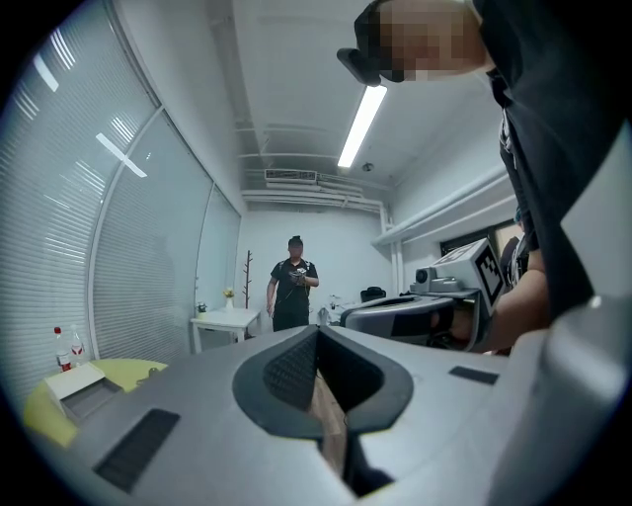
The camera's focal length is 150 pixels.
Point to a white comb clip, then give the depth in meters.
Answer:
I can't tell, because I don't see any white comb clip.
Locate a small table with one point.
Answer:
(226, 318)
